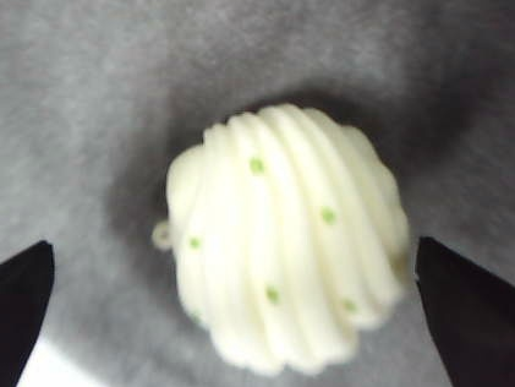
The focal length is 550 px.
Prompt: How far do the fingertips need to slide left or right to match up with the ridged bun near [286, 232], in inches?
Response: 0.3 in to the right

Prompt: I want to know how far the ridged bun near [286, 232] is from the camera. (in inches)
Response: 4.1 in

